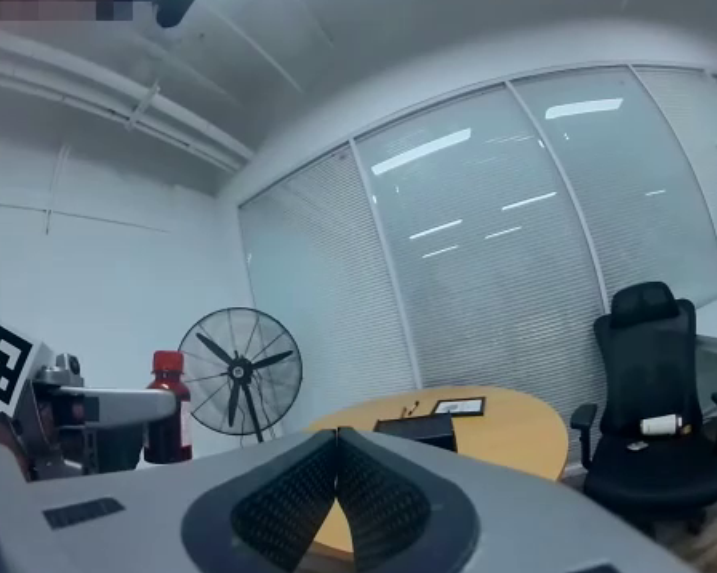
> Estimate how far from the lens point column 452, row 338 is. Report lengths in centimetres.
125.8 cm.
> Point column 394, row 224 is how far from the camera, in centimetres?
141.6 cm.
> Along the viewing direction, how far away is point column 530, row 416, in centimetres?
62.1 cm.
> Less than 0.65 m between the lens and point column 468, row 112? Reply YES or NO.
NO.
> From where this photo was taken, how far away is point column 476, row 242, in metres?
1.247 m.
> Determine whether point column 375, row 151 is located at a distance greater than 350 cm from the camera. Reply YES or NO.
NO.
